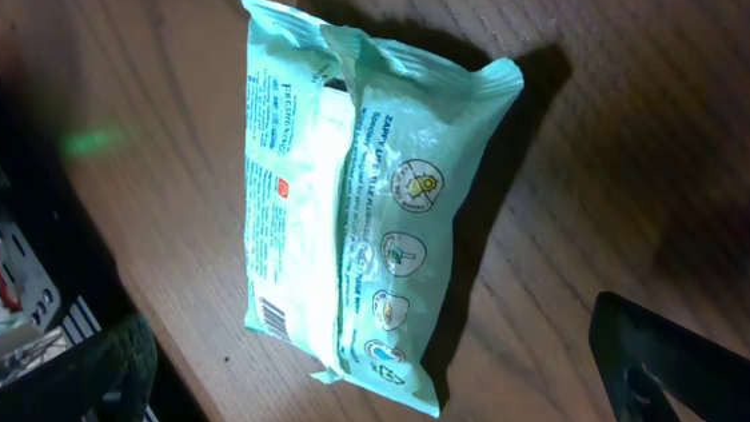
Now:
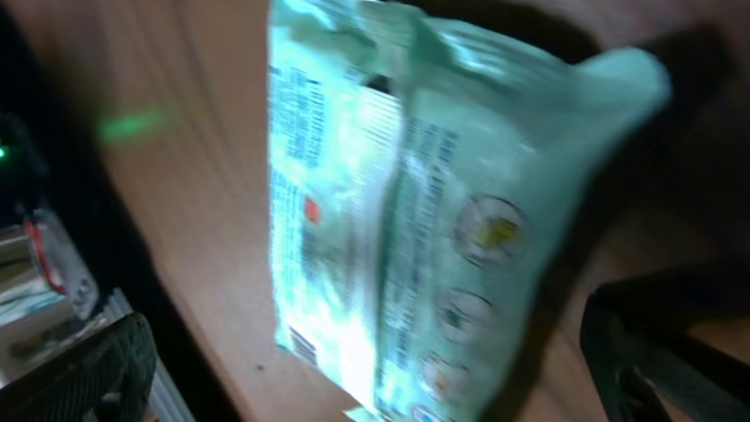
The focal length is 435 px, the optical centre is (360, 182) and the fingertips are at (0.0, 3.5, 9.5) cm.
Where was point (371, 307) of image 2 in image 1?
[334, 263]
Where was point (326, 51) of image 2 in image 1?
[295, 62]
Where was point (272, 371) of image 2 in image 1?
[238, 360]
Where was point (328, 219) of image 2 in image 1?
[298, 193]
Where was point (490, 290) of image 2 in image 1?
[420, 230]
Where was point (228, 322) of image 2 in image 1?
[195, 318]
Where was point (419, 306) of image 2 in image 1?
[370, 252]
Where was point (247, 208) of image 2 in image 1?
[217, 205]
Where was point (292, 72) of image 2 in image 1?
[268, 79]
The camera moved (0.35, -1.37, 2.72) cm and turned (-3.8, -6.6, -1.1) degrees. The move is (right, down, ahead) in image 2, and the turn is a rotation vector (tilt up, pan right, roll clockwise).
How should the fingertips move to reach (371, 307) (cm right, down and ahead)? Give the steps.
Match in image 1: (334, 263)
Lens distortion: small
Without the rotation = (334, 263) rotated by (3.8, 6.6, 1.1) degrees = (383, 233)
Shift in y = 233 − 307 = -74 px
Pixels from centre = 233 − 182 = 51 px
Depth = (focal length × move down − pixels from centre × move ahead) ÷ shift = (435 × (-1.37) − 51 × 2.72) ÷ (-74) = (-595.95 − 138.72) ÷ (-74) = -734.67 ÷ (-74) = 9.9 cm
Right of the camera = (x − centre x) × depth ÷ focal length = (371 − 360) × 9.9 ÷ 435 = 0.3 cm
Down from the camera = (y − centre y) × depth ÷ focal length = (307 − 182) × 9.9 ÷ 435 = 2.8 cm
Offset = (right, down, depth) − fingertips = (0.3, 2.8, 9.9) − (0.0, 3.5, 9.5) = (0.3, -0.7, 0.4) cm
Is that point where the fingertips would close? maybe
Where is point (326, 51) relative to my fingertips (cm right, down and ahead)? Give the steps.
Match in image 1: (295, 62)
Lens distortion: small
Without the rotation = (295, 62) rotated by (3.8, 6.6, 1.1) degrees = (347, 31)
Shift in x = 347 − 326 = 21 px
Pixels from centre = 347 − 360 = -13 px
Depth = (focal length × move right − pixels from centre × move ahead) ÷ shift = (435 × 0.35 − (-13) × 2.72) ÷ 21 = (152.25 − (-35.36)) ÷ 21 = 187.61 ÷ 21 = 8.9 cm
Right of the camera = (x − centre x) × depth ÷ focal length = (326 − 360) × 8.9 ÷ 435 = -0.7 cm
Down from the camera = (y − centre y) × depth ÷ focal length = (51 − 182) × 8.9 ÷ 435 = -2.7 cm
Offset = (right, down, depth) − fingertips = (-0.7, -2.7, 8.9) − (0.0, 3.5, 9.5) = (-0.7, -6.2, -0.6) cm
Is that point where the fingertips would close? no
